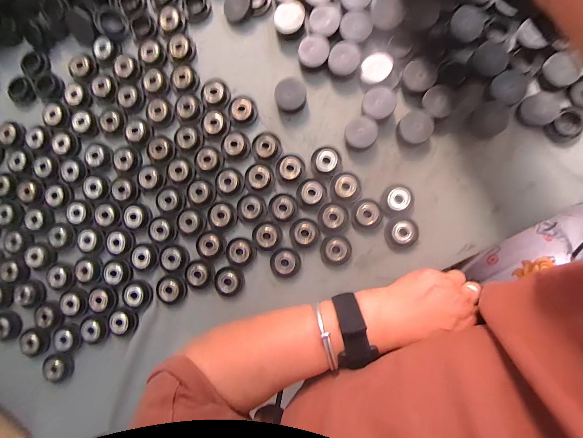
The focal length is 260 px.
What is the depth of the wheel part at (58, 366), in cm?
29.4
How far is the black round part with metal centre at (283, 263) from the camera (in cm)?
28.0
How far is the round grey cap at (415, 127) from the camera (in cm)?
27.0
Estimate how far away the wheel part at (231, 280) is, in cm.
28.3
